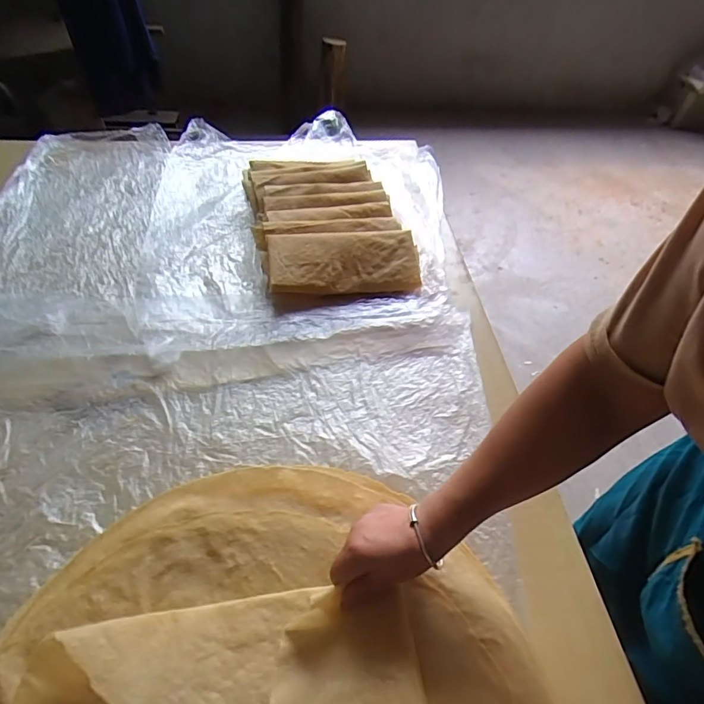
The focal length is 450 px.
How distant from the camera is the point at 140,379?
0.704 metres

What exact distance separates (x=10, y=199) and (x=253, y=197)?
0.545m

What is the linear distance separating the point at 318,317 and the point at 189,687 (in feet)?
1.729

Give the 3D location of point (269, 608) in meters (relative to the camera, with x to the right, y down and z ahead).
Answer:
(-0.085, 0.263, 0.466)

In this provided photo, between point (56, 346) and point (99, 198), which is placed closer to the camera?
point (56, 346)

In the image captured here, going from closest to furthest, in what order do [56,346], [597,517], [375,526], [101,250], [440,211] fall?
[375,526] < [597,517] < [56,346] < [101,250] < [440,211]

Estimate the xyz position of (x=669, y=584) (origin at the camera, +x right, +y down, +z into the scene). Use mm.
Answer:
(314, 229, 448)

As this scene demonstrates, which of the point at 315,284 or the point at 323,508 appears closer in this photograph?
the point at 323,508

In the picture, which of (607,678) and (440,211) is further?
(440,211)

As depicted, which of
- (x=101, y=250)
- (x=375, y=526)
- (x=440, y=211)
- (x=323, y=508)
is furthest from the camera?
(x=440, y=211)

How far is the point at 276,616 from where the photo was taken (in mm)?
463

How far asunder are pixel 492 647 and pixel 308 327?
19.77 inches

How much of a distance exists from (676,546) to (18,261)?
1116 mm

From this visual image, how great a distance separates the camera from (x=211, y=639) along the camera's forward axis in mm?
438

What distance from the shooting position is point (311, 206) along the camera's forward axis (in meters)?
0.927

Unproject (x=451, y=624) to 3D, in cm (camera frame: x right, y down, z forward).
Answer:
(10.1, 27.8, 46.5)

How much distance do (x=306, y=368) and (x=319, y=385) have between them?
0.038 m

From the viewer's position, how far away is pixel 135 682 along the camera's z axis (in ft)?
1.320

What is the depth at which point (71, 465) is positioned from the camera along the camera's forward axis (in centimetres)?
61.0

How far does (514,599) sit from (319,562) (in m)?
0.231

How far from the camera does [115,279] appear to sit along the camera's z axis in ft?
2.799

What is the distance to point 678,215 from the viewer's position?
235.5 cm

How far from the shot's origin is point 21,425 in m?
0.650
